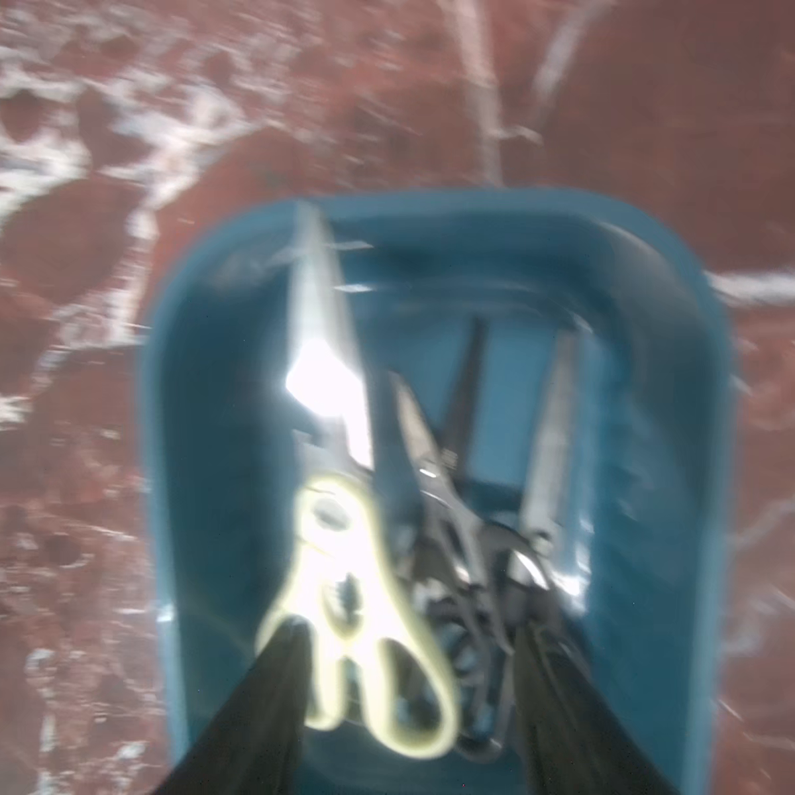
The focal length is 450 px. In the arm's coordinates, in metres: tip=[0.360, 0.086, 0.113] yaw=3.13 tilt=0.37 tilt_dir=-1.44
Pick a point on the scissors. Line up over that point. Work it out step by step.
Scissors: at (342, 553)
Where the gripper would land: (424, 499)
Offset right in the picture ≈ -0.027 m
Offset up in the picture ≈ -0.006 m
Picture right, in the arm's axes = (cos(yaw), sin(yaw)) = (cos(3.13), sin(3.13)) = (-1.000, 0.012)
Picture up, in the arm's axes = (-sin(yaw), cos(yaw)) = (-0.012, -1.000)
Move = offset right · picture right + offset up · picture up = -0.027 · (-1.000, 0.012) + (-0.006) · (-0.012, -1.000) = (0.027, 0.006) m
New position = tip + move = (0.360, 0.086) + (0.027, 0.006) = (0.387, 0.092) m
Distance to move = √(0.027² + 0.006²) = 0.028 m
Lined up before the move (within 0.02 m)? 0.028 ≥ 0.02, so no
